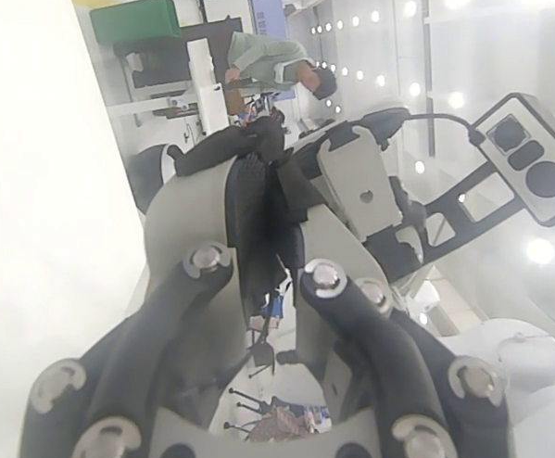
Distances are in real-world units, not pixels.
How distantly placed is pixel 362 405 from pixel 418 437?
1.5 centimetres

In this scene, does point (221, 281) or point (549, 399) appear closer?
point (221, 281)

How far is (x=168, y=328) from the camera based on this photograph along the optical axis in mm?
86

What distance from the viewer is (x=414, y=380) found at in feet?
0.25

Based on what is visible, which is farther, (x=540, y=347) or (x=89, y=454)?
(x=540, y=347)

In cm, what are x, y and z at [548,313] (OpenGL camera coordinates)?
(354.2, -103.6, -565.0)

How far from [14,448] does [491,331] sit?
0.55m

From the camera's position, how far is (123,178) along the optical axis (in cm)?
73.2

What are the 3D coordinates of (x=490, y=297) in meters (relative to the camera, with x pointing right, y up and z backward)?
(3.193, -0.939, -6.425)

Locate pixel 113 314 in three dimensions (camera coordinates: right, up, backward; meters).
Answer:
(-0.237, -0.116, -0.620)

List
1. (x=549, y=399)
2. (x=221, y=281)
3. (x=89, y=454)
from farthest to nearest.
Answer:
(x=549, y=399) → (x=221, y=281) → (x=89, y=454)

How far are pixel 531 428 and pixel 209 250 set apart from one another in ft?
1.56

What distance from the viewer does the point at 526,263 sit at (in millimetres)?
5725

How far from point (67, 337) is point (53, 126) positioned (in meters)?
0.26

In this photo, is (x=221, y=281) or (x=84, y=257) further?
(x=84, y=257)

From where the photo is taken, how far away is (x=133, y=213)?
760mm

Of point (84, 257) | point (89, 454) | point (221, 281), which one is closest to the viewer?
point (89, 454)

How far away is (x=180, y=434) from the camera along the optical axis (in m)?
0.07

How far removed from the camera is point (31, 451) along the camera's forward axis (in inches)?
2.88

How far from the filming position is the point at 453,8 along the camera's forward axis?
18.455 ft

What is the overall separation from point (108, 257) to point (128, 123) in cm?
224.1

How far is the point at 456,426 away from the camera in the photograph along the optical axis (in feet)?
0.24

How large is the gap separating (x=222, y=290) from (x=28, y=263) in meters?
0.42
